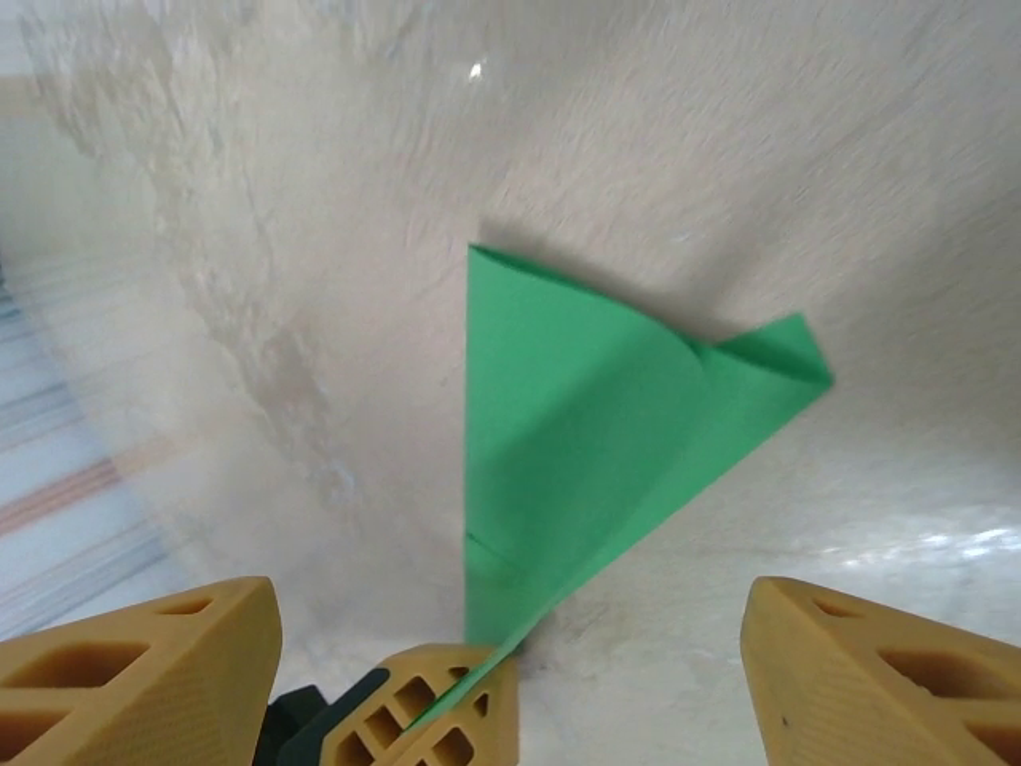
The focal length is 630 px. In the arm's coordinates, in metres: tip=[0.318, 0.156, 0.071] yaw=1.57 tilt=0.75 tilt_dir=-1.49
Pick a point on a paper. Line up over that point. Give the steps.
Paper: at (591, 415)
Where the gripper would land: (702, 438)
Error right in the image ≈ -0.028 m
Error up in the image ≈ -0.006 m (as if seen from straight overhead; perspective puts the point's pixel above the landing spot)
Image right, in the arm's axes = (cos(yaw), sin(yaw)) = (cos(1.57), sin(1.57)) = (0.001, 1.000)
Image up, in the arm's axes = (-sin(yaw), cos(yaw)) = (-1.000, 0.001)
Move = error right × image right + error up × image up = -0.028 × (0.001, 1.000) + (-0.006) × (-1.000, 0.001) = (0.006, -0.028) m
Goal = tip + move = (0.318, 0.156) + (0.006, -0.028) = (0.324, 0.128) m
Distance to move = √(0.006² + (-0.028)²) = 0.029 m
Lined up already (within 0.02 m)? 0.029 ≥ 0.02, so no
